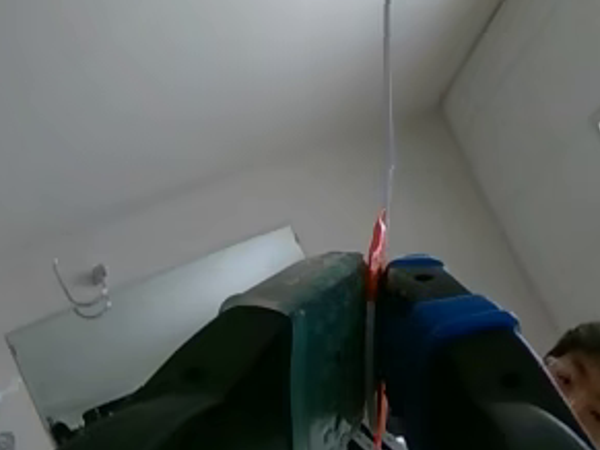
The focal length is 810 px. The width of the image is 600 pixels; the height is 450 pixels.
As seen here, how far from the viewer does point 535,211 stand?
2494 millimetres

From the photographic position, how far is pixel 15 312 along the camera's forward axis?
250.9cm

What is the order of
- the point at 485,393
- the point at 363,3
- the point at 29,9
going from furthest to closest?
1. the point at 363,3
2. the point at 29,9
3. the point at 485,393

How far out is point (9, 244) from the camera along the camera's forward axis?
8.065ft

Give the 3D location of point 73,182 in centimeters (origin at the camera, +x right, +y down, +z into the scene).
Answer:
(-58.7, -10.9, 228.7)

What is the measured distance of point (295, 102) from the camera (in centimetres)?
237.8

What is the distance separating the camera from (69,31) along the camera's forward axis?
1.70 m

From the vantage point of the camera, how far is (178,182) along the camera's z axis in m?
2.55

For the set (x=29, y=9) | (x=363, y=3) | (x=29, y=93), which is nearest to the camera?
(x=29, y=9)

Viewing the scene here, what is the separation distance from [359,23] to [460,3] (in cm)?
31.3

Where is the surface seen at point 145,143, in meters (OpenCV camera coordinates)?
(-0.396, -0.212, 2.250)

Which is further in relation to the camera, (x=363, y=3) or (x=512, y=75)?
(x=512, y=75)

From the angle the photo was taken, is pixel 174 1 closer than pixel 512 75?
Yes

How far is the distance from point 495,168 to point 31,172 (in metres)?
1.38

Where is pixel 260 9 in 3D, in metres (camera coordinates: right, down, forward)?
(-0.081, -0.484, 1.885)

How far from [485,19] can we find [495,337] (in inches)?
94.36

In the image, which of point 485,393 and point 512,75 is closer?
point 485,393

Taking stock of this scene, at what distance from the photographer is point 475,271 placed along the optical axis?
2701mm

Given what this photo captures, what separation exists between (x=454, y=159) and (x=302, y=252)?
0.63 metres

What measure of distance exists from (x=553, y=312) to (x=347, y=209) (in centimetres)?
77.4

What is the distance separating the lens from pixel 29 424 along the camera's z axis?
2426 millimetres

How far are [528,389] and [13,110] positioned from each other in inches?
75.46

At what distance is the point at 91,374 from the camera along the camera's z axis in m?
2.58
